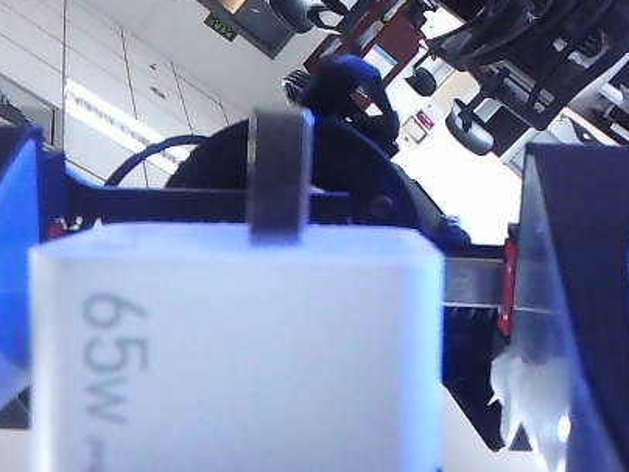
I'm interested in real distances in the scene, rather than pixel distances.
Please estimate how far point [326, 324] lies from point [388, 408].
1.1 centimeters

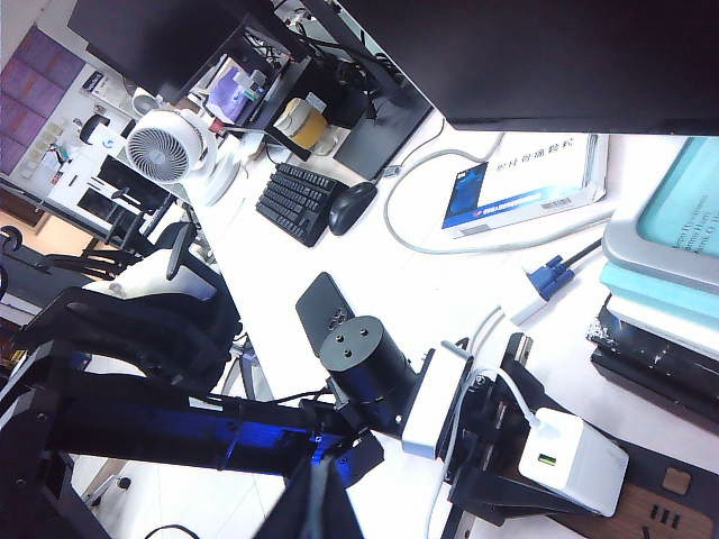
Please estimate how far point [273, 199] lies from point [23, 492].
86.6 centimeters

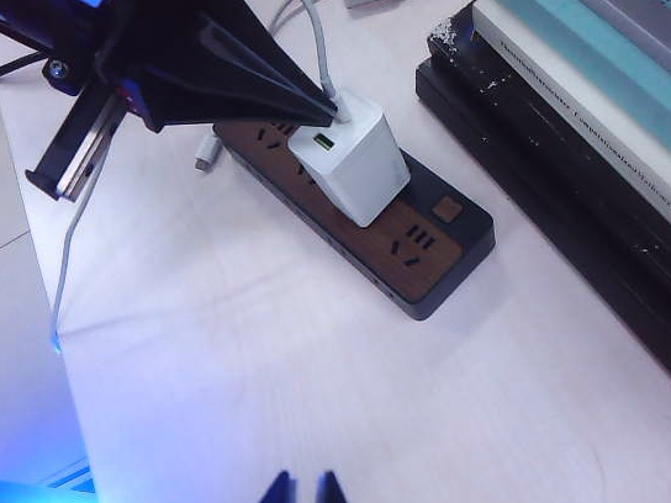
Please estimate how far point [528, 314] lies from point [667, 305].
7.1 centimeters

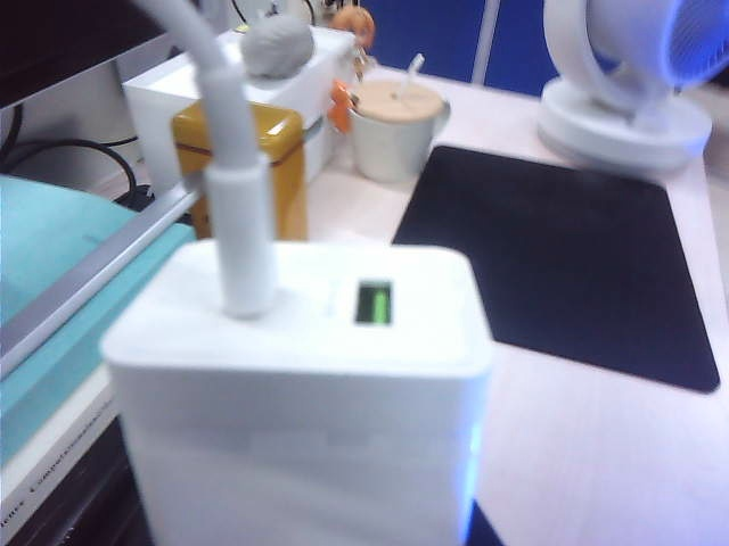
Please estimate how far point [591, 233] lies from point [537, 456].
27.5 centimeters

